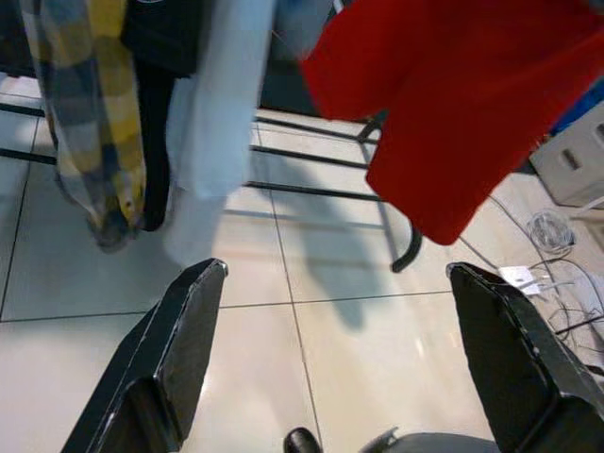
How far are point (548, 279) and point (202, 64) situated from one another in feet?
4.02

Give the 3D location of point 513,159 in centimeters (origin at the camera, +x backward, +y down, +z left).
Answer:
(-59.9, -10.0, -32.8)

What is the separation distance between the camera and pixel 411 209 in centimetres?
77.6

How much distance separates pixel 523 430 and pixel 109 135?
0.44m

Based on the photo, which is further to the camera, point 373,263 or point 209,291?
point 373,263

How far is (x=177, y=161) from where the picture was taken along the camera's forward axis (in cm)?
50.8

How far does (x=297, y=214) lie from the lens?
0.99 metres

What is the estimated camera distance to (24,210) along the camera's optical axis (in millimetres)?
762

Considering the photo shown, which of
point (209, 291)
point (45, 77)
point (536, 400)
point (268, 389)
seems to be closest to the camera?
point (536, 400)

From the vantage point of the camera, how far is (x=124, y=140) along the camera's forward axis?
42.6cm

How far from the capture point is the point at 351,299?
36.78 inches

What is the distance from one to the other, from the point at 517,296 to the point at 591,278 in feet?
5.00

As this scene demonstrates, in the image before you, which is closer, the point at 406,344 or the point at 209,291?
the point at 209,291

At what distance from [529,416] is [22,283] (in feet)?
2.75

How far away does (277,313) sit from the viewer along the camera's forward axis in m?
0.85

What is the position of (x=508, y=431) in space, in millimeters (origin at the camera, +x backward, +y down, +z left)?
(-76, 42, -41)

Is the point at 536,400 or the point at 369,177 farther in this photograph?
the point at 369,177

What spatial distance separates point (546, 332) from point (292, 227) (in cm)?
89.8

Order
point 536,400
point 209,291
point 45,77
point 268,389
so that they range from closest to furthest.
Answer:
point 536,400 < point 209,291 < point 45,77 < point 268,389

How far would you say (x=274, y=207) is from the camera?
98.1 centimetres

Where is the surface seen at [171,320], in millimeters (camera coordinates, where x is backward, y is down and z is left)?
(-77, 20, 27)

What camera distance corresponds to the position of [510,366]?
7.7 centimetres
